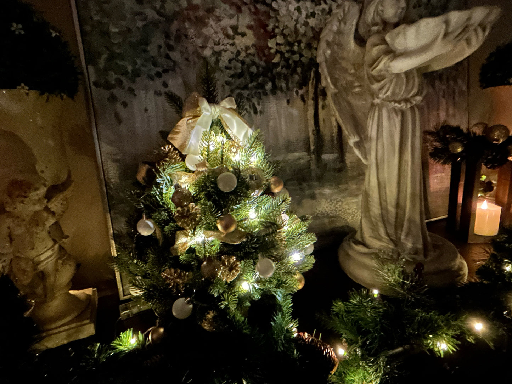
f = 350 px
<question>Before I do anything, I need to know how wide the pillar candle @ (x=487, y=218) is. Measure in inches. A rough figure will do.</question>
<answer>The pillar candle @ (x=487, y=218) is roughly 3 in across.</answer>
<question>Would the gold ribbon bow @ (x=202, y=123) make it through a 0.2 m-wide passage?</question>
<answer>yes</answer>
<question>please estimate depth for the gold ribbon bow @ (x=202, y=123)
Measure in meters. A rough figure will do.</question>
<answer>From the lens, the gold ribbon bow @ (x=202, y=123) is about 0.60 m away.</answer>
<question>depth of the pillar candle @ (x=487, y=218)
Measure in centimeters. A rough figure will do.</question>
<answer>The pillar candle @ (x=487, y=218) lies at roughly 99 cm from the camera.</answer>
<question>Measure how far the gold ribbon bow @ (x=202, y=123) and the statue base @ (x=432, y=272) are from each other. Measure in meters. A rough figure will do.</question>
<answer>In the real scene, the gold ribbon bow @ (x=202, y=123) and the statue base @ (x=432, y=272) are separated by 0.60 m, point to point.</answer>
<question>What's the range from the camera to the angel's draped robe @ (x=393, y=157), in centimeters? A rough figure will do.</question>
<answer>Looking through the camera, the angel's draped robe @ (x=393, y=157) is about 79 cm away.</answer>
